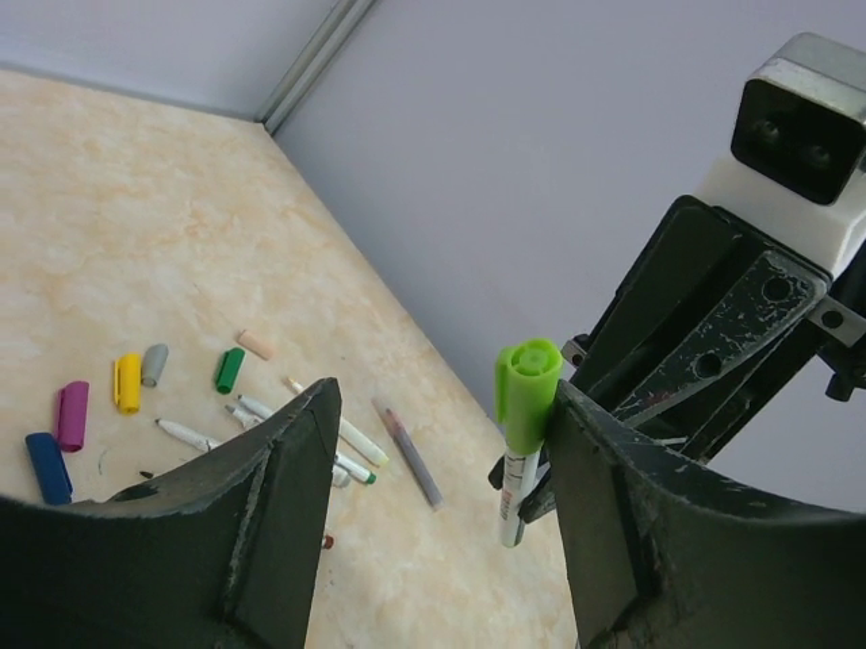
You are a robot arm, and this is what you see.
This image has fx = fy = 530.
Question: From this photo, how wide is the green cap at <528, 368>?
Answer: Close to 14 mm.

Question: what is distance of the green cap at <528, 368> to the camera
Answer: Approximately 119 mm.

